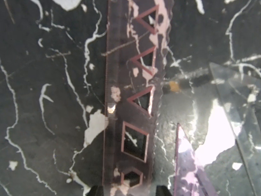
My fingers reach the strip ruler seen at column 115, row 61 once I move 0.8 cm left, 6.8 cm up and 2.1 cm forward.
